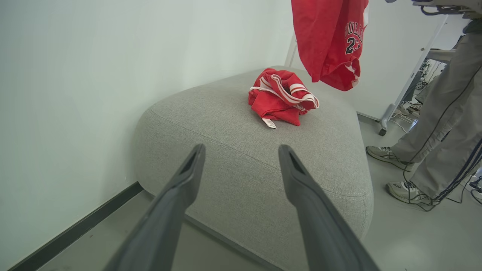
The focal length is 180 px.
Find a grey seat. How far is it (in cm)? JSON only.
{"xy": [241, 209], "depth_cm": 37.0}
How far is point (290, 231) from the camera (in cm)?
34.4
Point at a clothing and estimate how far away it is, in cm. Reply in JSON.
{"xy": [432, 183], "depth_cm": 75.9}
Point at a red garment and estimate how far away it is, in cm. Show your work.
Pixel: (281, 100)
Edge pixels: (261, 117), (300, 80)
Size in pixels = sqrt((300 - 261)^2 + (117 - 80)^2) = 54 px
Real size: about 11.7 cm
Depth = focal length * real size / size in pixels = 180 * 11.7 / 54 = 39.0 cm
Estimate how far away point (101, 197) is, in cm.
48.9
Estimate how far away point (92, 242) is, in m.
0.456
